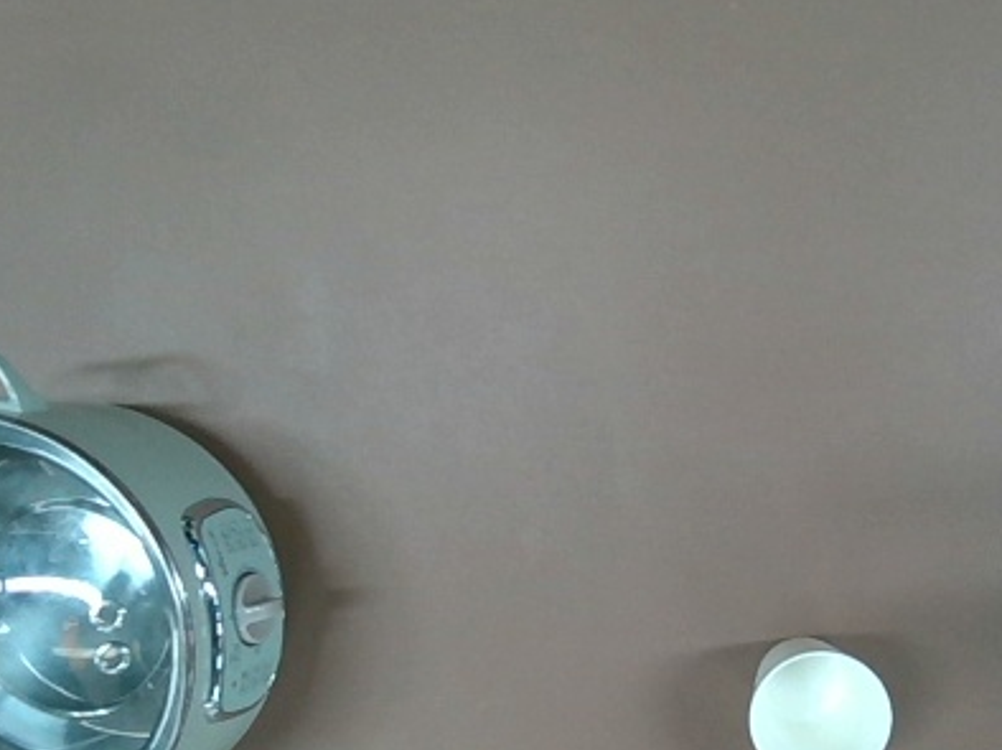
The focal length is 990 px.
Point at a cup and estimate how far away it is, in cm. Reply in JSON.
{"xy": [822, 710], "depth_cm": 54.0}
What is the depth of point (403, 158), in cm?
60.1
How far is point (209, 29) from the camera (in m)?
0.60
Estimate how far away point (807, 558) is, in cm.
61.6
